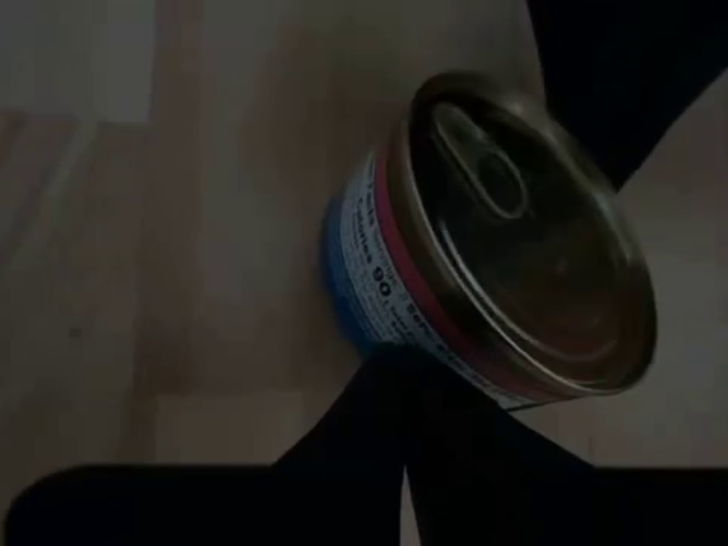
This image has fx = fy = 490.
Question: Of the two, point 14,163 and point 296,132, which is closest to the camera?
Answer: point 14,163

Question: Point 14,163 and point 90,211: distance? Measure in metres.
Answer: 0.023

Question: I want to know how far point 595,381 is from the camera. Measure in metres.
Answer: 0.110

